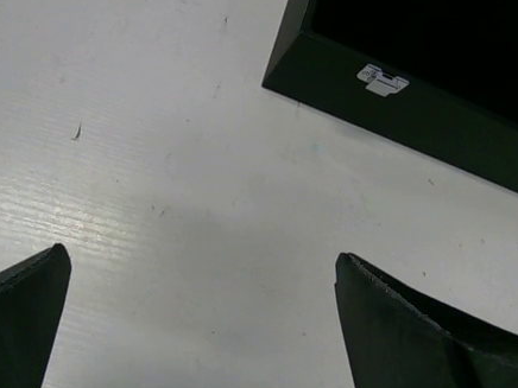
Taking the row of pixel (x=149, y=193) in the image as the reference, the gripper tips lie below it.
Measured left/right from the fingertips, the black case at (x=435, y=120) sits 0.16 m to the right.
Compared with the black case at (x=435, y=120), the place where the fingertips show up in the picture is lower.
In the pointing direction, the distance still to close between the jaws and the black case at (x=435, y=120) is 0.18 m.
